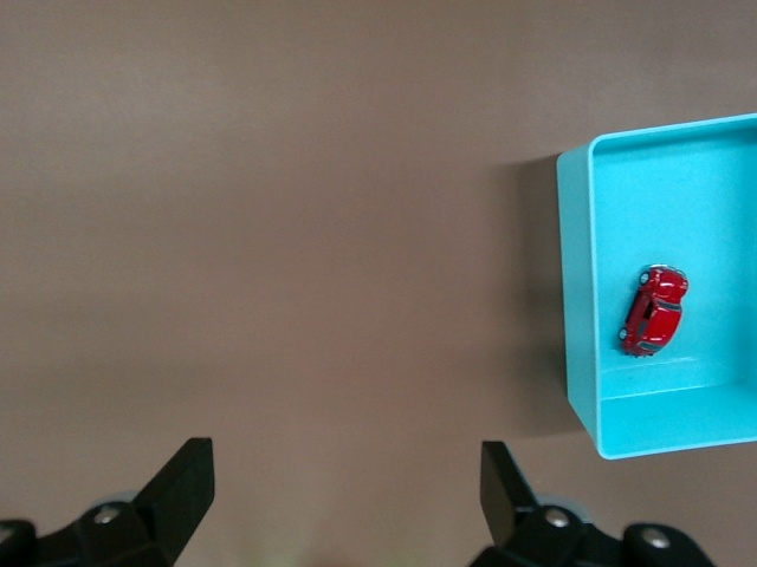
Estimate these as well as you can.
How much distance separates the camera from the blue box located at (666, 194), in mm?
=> 503 mm
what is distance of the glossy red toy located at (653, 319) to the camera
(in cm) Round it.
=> 50 cm
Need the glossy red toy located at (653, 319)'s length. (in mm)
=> 107 mm
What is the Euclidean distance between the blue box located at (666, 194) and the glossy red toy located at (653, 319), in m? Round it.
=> 0.14 m
